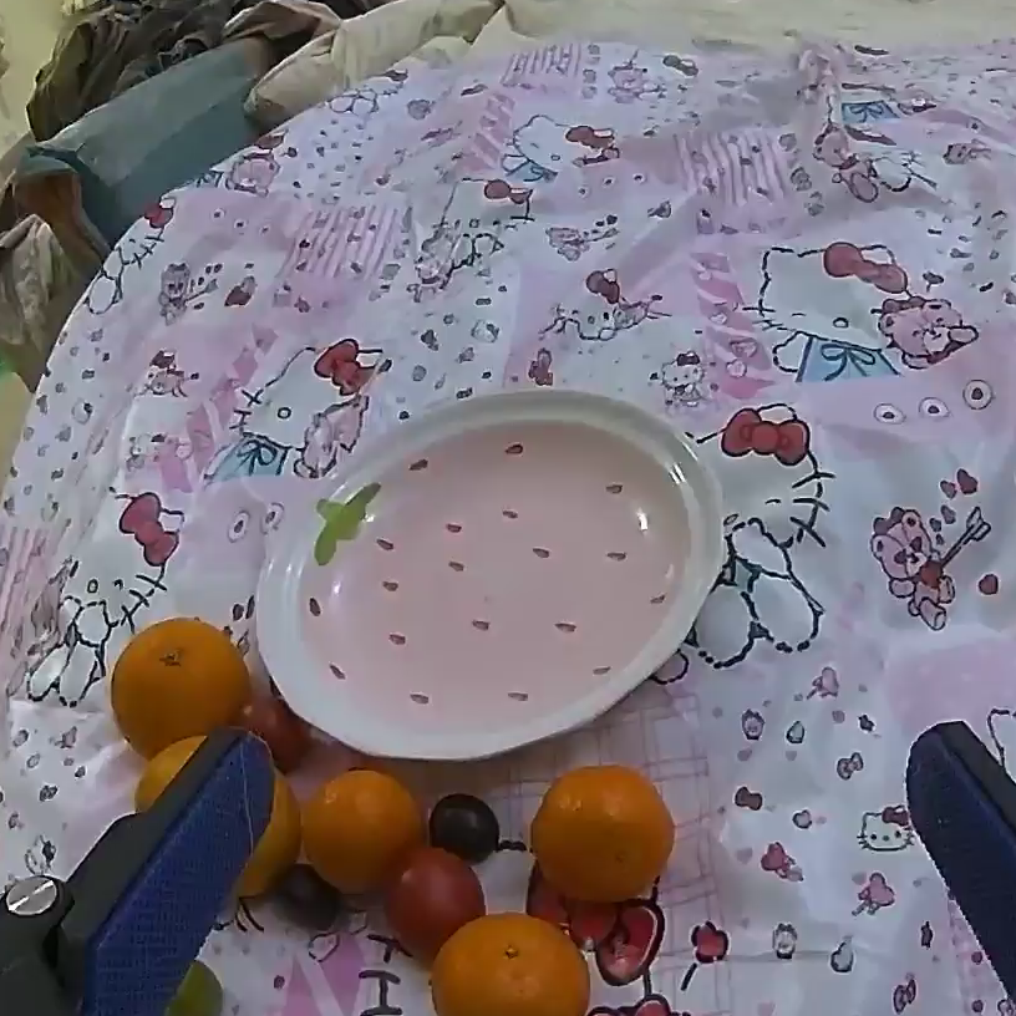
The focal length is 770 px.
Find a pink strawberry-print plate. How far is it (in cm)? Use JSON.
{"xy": [508, 558], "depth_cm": 33.8}
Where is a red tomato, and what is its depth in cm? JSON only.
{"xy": [438, 890], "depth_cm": 21.4}
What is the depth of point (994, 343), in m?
0.33
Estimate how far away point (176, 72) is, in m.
0.63
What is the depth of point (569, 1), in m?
0.84
